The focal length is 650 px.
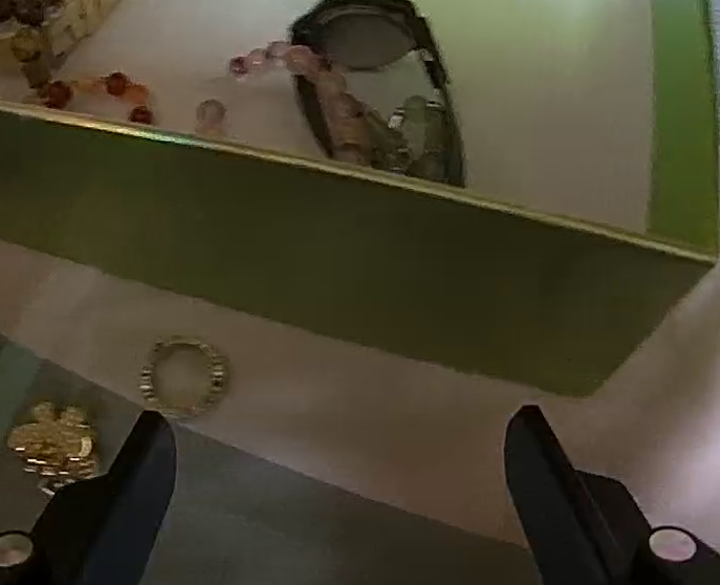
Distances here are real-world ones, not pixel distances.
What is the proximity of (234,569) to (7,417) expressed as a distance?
74 mm

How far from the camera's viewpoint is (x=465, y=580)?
0.14m

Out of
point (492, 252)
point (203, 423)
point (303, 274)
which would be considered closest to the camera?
point (492, 252)

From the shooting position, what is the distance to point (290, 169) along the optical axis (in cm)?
9.6

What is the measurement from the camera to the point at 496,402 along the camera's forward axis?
0.15m

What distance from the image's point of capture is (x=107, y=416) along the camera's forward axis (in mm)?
154

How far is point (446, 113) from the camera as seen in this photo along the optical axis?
160 mm

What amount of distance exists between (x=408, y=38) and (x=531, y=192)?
0.191ft

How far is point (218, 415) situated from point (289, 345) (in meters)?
0.03

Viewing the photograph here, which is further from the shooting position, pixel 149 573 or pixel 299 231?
pixel 149 573

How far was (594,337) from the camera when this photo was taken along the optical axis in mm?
119

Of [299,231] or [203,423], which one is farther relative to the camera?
[203,423]

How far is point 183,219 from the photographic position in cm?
12.4

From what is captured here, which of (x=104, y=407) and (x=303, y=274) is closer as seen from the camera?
(x=303, y=274)

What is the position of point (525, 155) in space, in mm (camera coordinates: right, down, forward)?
(48, -39, 181)

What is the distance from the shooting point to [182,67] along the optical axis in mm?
202

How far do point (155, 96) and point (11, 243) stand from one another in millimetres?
67

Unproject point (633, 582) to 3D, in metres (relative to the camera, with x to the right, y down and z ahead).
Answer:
(0.036, 0.038, 0.073)

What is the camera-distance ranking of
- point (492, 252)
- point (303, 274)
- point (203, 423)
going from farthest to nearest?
point (203, 423)
point (303, 274)
point (492, 252)

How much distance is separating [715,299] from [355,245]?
107mm

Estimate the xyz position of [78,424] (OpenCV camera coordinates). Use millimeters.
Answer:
(-69, 33, 147)

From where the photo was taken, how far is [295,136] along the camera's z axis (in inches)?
7.34

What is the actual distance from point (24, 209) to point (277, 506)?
0.315 feet
